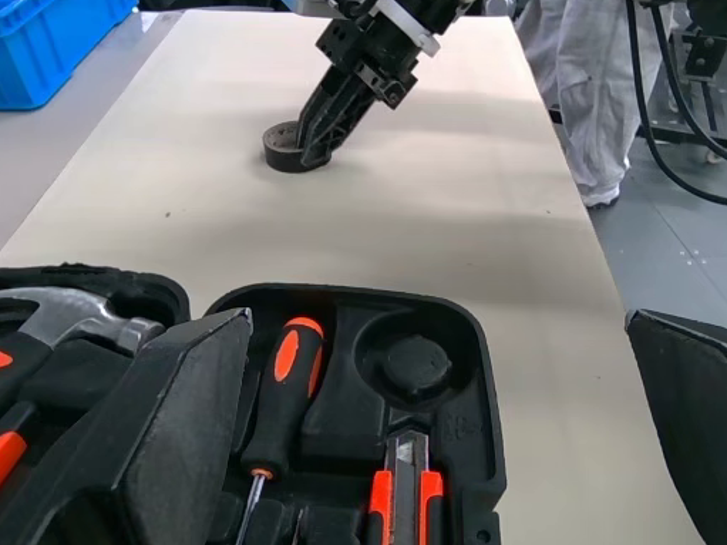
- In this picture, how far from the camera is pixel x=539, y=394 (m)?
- 0.27 m
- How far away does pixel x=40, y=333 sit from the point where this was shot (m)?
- 0.28 m
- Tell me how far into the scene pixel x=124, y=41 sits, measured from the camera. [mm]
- 648 mm
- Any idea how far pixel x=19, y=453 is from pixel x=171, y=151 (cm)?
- 28 cm
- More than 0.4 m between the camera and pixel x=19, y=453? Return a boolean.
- false
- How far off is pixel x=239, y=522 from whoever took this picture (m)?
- 0.21 m
